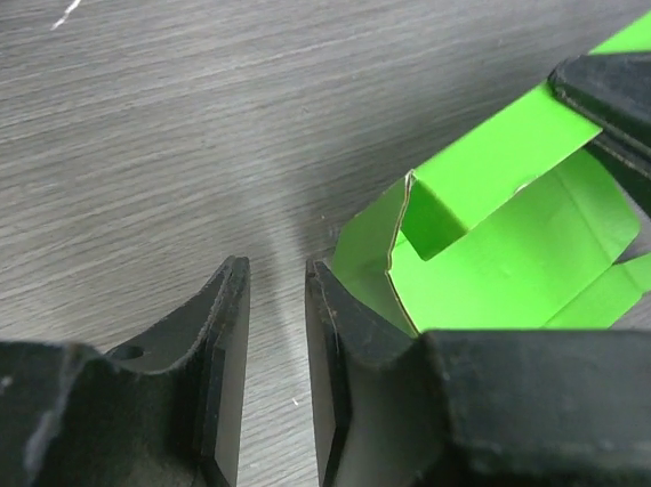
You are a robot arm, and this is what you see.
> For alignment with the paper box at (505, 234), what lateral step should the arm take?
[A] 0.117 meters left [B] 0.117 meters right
[B]
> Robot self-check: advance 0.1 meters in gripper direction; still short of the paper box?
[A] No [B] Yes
[A]
